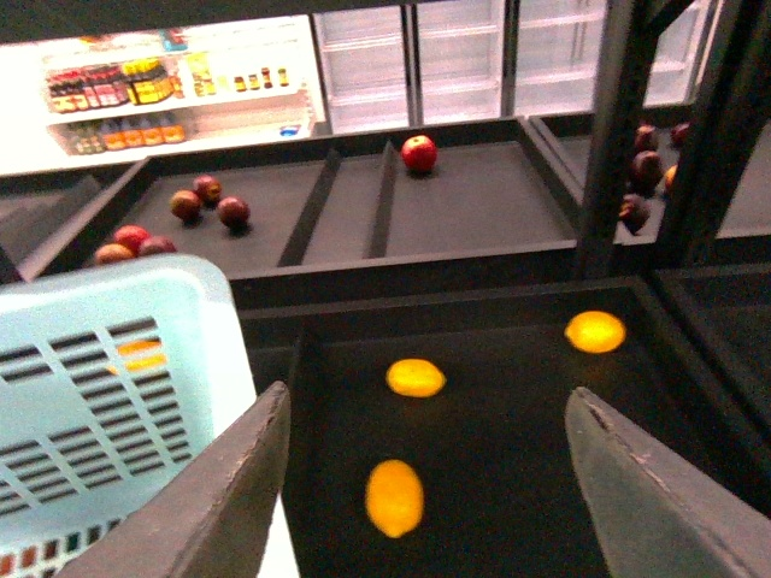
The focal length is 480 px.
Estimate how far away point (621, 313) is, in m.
0.807
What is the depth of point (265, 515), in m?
0.084
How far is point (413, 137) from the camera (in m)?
1.402
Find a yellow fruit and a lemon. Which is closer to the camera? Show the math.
Yellow fruit: pixel (394, 488), depth ≈ 56.9 cm
Lemon: pixel (595, 331), depth ≈ 74.9 cm
Depths: 56.9 < 74.9
Closer: yellow fruit
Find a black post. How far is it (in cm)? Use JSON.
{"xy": [731, 108], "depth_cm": 66.8}
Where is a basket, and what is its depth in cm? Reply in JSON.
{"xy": [124, 366], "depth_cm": 29.8}
